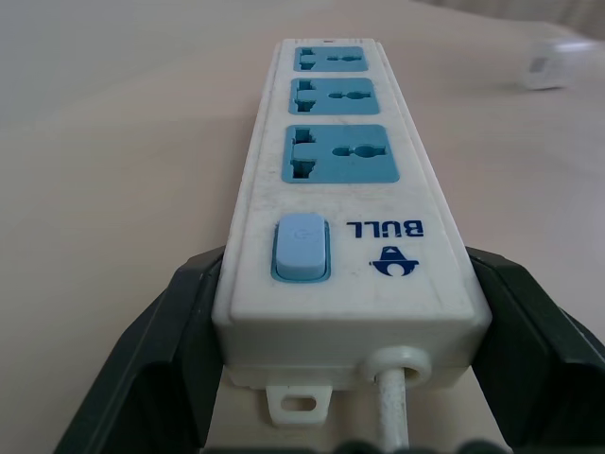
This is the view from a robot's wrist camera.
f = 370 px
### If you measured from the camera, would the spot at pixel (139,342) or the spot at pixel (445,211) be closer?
the spot at pixel (139,342)

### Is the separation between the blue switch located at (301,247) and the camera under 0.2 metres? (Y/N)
Y

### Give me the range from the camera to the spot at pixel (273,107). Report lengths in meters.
around 0.140 metres

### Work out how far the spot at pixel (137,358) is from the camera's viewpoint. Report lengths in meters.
around 0.060 metres

